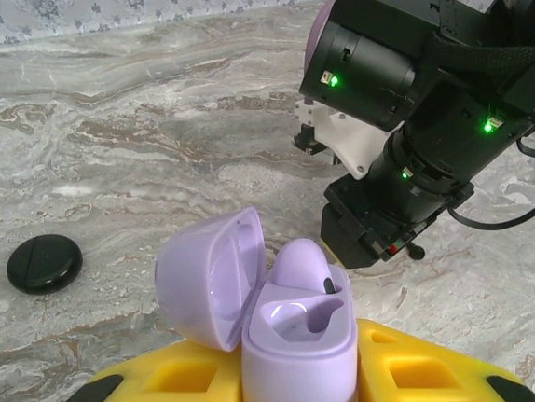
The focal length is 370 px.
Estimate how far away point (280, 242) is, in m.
0.352
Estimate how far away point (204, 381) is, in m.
0.067
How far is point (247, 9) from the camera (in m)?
0.649
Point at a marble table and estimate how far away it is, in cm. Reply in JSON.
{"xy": [136, 145], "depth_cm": 38.9}
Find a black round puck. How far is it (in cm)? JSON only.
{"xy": [44, 261], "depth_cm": 27.5}
